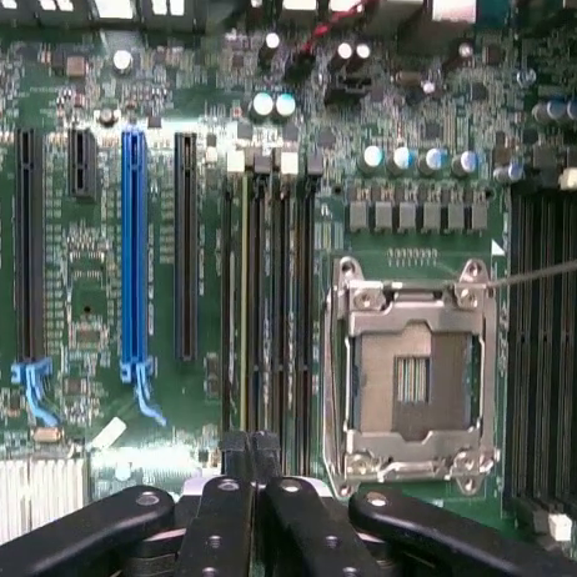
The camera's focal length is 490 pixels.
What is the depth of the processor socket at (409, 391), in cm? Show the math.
Actual span ≈ 8.3 cm
Edge pixels: (408, 282), (410, 478)
Span in pixels = √((410 − 408)² + (478 − 282)²) = 196 px
Distance from the camera = focal length × actual span / span in pixels = 490 × 8.3 / 196 = 20.8 cm
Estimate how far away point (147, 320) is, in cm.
20.0
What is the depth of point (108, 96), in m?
0.20
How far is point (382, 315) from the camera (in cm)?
20.2
